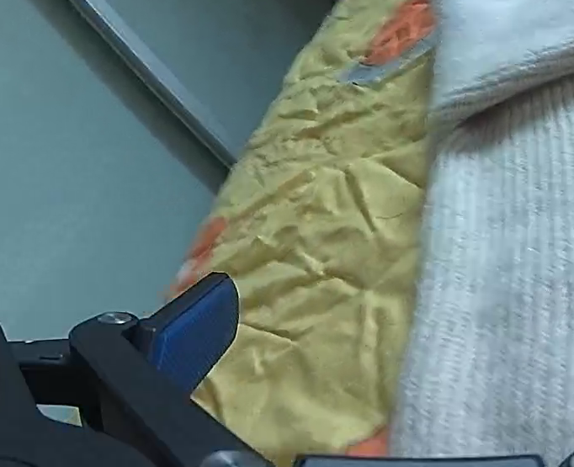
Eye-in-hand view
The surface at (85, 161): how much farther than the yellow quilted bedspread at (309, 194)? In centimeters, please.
about 48.5 centimetres

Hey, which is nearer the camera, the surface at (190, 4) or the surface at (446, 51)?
the surface at (446, 51)

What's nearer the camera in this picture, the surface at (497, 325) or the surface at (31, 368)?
the surface at (31, 368)

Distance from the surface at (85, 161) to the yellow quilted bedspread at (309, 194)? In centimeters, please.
about 57.0 centimetres

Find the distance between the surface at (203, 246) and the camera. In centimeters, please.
about 42.7 centimetres

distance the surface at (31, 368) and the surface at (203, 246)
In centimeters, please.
about 33.2 centimetres

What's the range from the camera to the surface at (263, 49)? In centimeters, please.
about 120.0 centimetres

